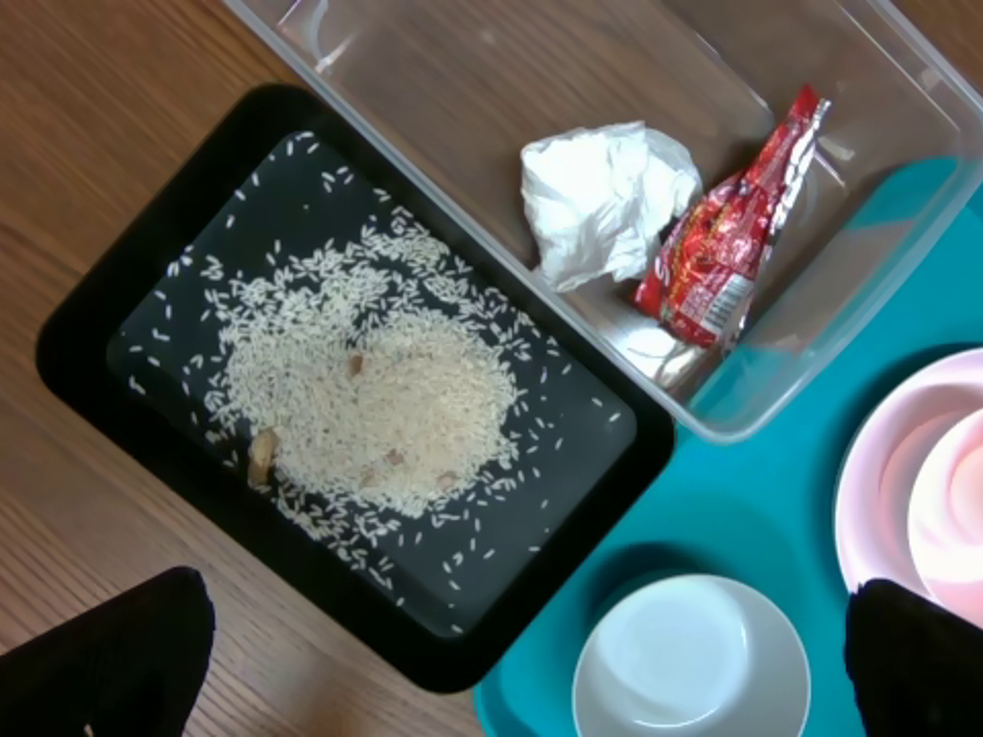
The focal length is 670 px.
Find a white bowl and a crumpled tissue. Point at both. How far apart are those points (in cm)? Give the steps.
White bowl: at (693, 660), depth ≈ 37.1 cm
Crumpled tissue: at (596, 195), depth ≈ 31.8 cm
Gap in the image plane ≈ 25.3 cm
Depth gap = 37.1 - 31.8 = 5.3 cm
Total distance = sqrt(gap in the image plane^2 + depth gap^2) = sqrt(25.3^2 + 5.3^2) = 25.8 cm
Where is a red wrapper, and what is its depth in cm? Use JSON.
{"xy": [736, 228], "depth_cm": 33.8}
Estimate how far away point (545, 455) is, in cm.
36.6
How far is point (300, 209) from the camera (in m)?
0.352
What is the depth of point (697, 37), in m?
0.363
